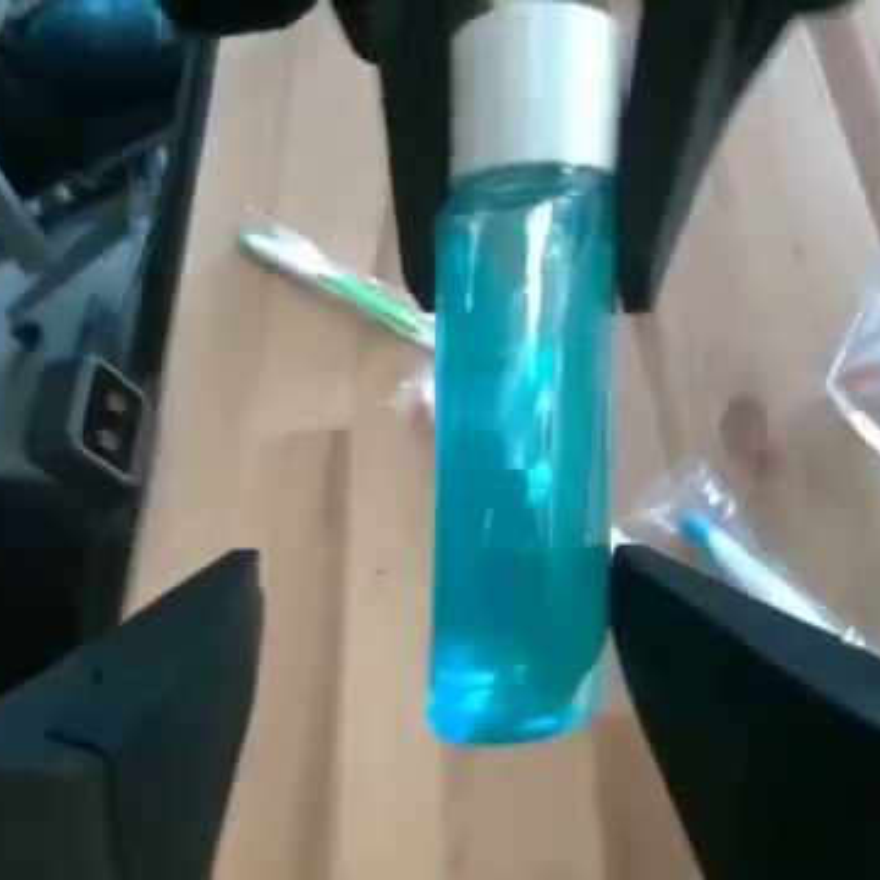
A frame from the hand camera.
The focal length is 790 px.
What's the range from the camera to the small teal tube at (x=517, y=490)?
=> 9.6 cm.
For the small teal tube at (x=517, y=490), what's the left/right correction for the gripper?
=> 0.7 cm right.
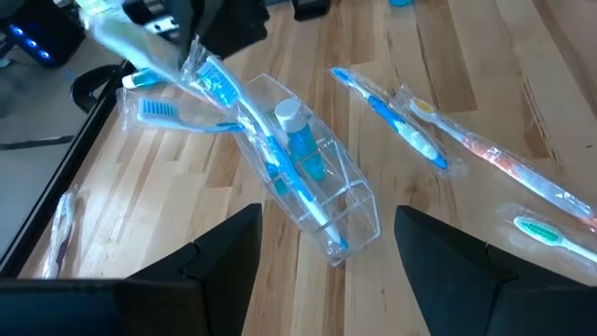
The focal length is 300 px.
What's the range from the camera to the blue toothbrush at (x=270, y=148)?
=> 22.4 cm.
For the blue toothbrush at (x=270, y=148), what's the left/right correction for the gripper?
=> 3.2 cm left.
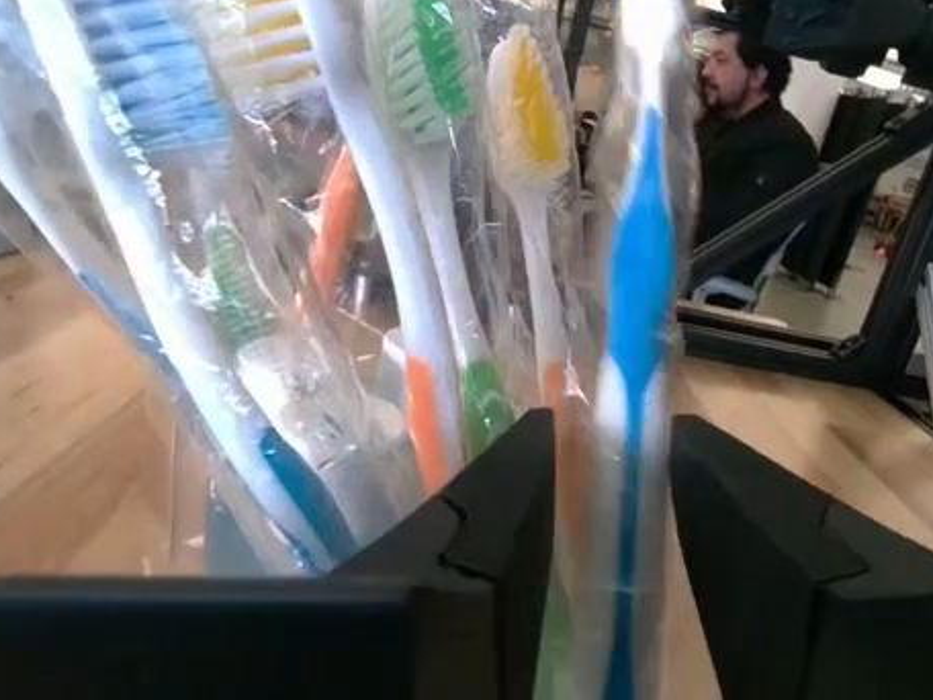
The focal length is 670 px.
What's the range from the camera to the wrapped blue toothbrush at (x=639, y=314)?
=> 9.4 cm.
